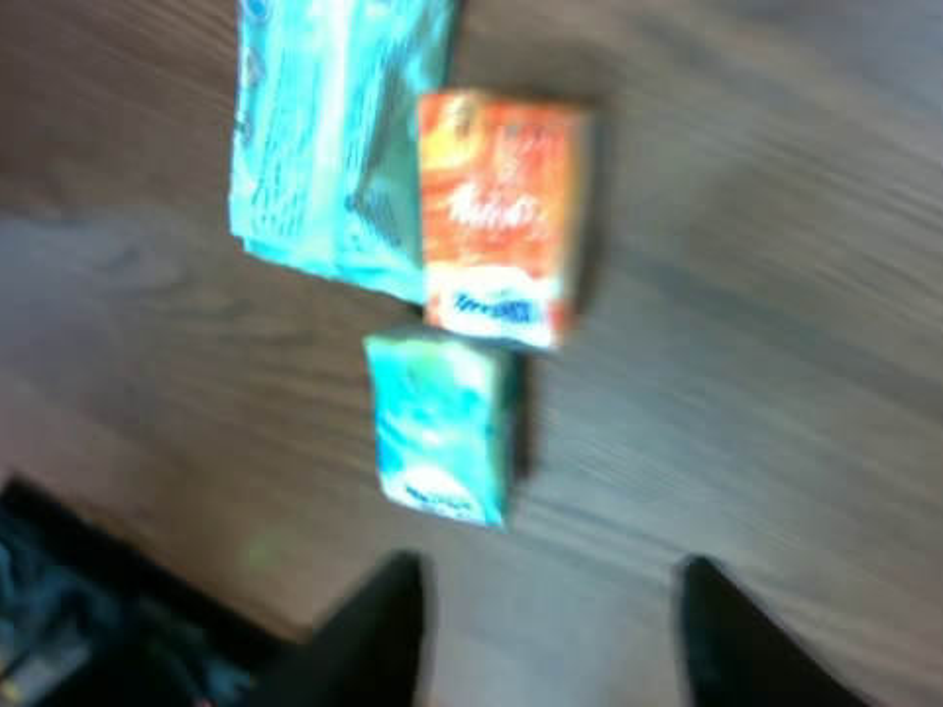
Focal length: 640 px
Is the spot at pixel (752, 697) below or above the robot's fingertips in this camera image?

below

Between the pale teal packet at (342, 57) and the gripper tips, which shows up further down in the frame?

the gripper tips

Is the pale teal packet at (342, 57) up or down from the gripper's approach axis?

up

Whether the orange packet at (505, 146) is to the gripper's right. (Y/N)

N

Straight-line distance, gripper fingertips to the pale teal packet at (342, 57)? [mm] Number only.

168

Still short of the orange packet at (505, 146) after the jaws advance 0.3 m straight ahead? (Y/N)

N

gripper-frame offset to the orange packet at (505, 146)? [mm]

left: 16, up: 48 and forward: 120

